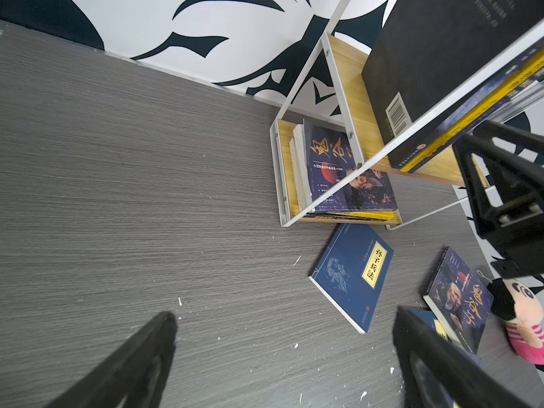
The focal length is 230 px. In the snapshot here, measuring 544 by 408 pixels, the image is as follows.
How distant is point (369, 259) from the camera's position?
0.46 meters

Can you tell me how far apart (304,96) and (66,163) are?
47.0 centimetres

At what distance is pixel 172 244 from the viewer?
324 millimetres

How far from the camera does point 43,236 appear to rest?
0.27 m

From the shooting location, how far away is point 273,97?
551 mm

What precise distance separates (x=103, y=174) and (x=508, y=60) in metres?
0.43

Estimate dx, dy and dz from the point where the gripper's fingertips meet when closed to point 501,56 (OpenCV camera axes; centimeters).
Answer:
(14.1, -13.5, 3.8)

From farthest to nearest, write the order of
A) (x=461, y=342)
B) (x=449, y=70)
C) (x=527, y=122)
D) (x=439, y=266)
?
(x=527, y=122) → (x=439, y=266) → (x=461, y=342) → (x=449, y=70)

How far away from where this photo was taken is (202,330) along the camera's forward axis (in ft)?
0.98

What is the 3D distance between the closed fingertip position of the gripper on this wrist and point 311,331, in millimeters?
303

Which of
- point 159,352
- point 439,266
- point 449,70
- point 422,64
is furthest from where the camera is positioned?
point 439,266

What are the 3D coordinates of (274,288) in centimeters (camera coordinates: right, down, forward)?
(0.6, 12.2, 36.1)

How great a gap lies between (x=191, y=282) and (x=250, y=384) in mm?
143

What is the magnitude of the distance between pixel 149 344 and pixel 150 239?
0.27 metres

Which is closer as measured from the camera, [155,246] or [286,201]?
[155,246]

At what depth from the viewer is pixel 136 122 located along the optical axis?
1.218 ft

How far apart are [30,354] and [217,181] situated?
0.891ft

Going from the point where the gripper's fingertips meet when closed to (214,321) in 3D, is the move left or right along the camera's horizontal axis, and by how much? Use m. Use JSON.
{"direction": "left", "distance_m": 0.079}

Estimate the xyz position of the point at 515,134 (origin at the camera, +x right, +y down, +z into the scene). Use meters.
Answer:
(0.195, -0.052, 0.173)

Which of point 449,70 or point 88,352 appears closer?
point 449,70

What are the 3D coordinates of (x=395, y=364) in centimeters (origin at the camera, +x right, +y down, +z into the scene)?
(21.9, 26.5, 40.2)

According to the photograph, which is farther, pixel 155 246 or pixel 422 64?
pixel 155 246

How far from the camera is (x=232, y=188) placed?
0.40m

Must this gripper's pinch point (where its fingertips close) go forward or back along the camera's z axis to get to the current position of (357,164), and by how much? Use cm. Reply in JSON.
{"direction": "forward", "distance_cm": 14.6}

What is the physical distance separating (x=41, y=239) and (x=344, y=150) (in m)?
0.45

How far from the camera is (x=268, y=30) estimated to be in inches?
16.46

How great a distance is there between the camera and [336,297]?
1.280 ft
